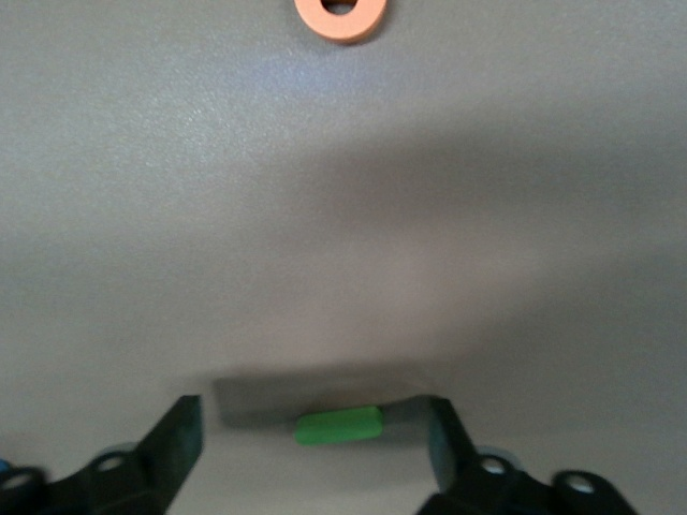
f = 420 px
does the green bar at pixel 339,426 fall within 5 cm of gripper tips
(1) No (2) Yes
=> 2
